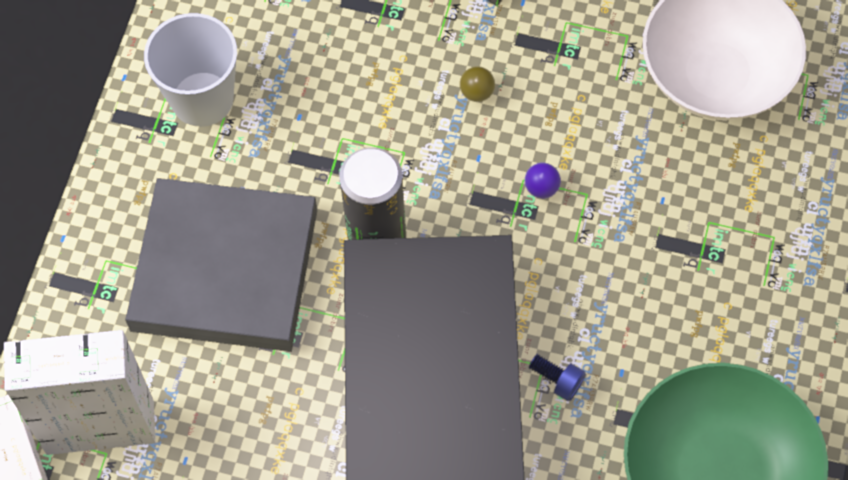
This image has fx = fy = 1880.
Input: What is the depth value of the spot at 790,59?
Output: Around 1.74 m.
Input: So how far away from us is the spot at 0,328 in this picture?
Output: Around 2.33 m.
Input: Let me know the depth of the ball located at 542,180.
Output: Around 1.69 m.
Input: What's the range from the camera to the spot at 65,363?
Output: Around 1.48 m.
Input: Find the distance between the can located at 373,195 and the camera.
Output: Around 1.57 m.
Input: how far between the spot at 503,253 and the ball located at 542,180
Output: Around 0.10 m.
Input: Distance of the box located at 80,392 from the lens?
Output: Around 1.49 m.
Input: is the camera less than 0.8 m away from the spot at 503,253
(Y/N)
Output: N.
